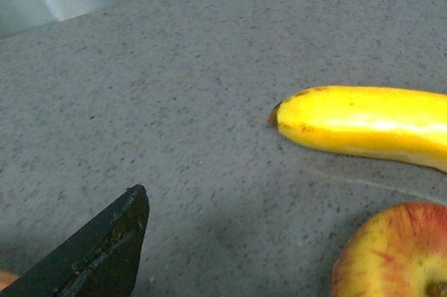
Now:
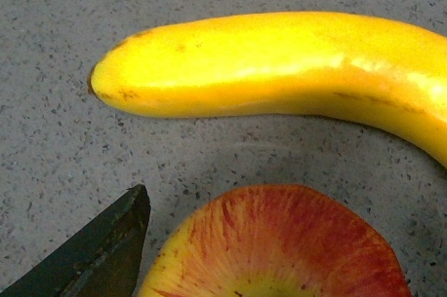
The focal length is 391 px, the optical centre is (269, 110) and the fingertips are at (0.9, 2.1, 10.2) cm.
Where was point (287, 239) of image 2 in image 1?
out of view
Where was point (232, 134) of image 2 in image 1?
[365, 170]
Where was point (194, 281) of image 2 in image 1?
[395, 249]
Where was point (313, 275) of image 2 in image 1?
out of view
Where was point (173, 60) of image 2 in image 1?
[345, 111]
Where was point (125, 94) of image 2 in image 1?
[304, 128]
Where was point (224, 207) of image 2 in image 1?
[408, 211]
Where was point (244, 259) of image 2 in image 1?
[425, 242]
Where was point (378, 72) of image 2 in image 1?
out of view
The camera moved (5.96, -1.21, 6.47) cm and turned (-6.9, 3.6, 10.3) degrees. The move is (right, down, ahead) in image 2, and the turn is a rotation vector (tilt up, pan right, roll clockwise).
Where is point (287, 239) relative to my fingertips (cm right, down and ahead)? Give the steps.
In image 1: out of view, so can't triangulate
Estimated depth ~ 8.6 cm
Right of the camera = (x - centre x) * depth / focal length = (287 - 269) * 8.6 / 391 = 0.4 cm
Down from the camera = (y - centre y) * depth / focal length = (239 - 110) * 8.6 / 391 = 2.8 cm
From the fingertips = (right, down, depth) - fingertips = (0.4, 2.8, 8.6) - (0.9, 2.1, 10.2) = (-0.5, 0.7, -1.6) cm
Between the fingers? yes
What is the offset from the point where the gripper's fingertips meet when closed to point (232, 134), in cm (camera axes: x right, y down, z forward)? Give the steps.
In image 1: (365, 170)
Lens distortion: small
Without the rotation = (365, 170) rotated by (6.9, -3.6, -10.3) degrees = (343, 107)
Disparity in x = 343 - 232 = 111 px
Pixels from centre = 343 - 269 = 74 px
Depth = (focal length * move right - pixels from centre * move ahead) / disparity = (391 * 5.96 - 74 * 6.47) / 111 = (2330.36 - 478.78) / 111 = 1851.58 / 111 = 16.7 cm
Right of the camera = (x - centre x) * depth / focal length = (232 - 269) * 16.7 / 391 = -1.6 cm
Down from the camera = (y - centre y) * depth / focal length = (134 - 110) * 16.7 / 391 = 1.0 cm
From the fingertips = (right, down, depth) - fingertips = (-1.6, 1.0, 16.7) - (0.9, 2.1, 10.2) = (-2.5, -1.1, 6.5) cm
Between the fingers? no
